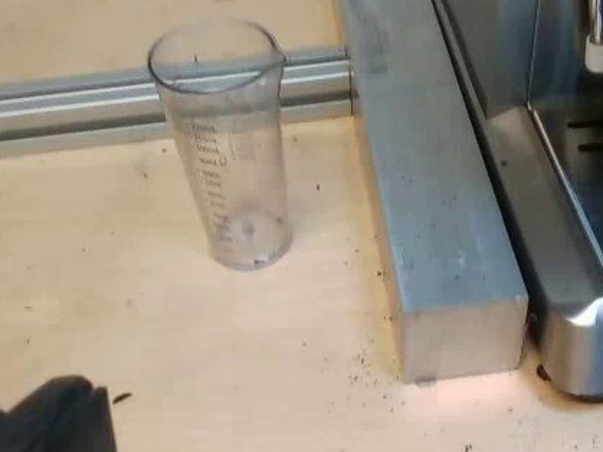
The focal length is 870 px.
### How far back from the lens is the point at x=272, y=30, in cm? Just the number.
55.9

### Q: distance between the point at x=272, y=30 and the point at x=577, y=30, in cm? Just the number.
23.0

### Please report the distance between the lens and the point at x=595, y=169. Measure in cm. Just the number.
37.3

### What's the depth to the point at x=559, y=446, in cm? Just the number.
34.6

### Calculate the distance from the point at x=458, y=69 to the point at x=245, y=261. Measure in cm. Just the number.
14.6

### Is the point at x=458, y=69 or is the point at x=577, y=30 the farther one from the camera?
point at x=458, y=69

